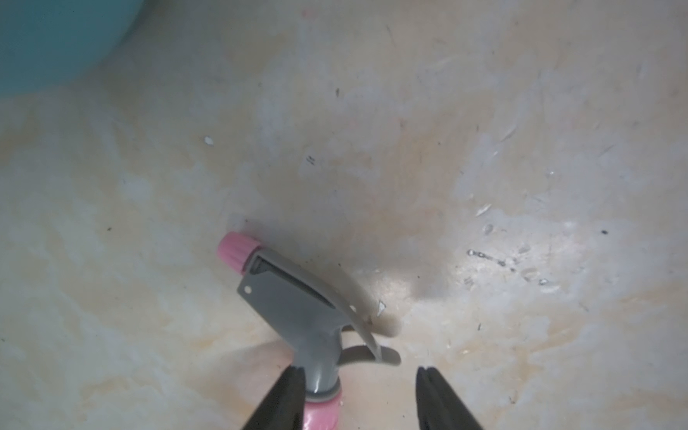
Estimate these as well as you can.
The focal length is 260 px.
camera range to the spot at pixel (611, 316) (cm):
10.3
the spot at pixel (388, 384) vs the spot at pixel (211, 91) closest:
spot at pixel (211, 91)
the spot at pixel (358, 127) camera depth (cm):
9.9
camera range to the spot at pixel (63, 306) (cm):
15.6
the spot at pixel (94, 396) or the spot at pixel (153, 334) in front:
spot at pixel (153, 334)
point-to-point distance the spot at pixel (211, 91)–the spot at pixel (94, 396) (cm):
21.3
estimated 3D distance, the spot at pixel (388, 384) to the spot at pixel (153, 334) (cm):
13.5
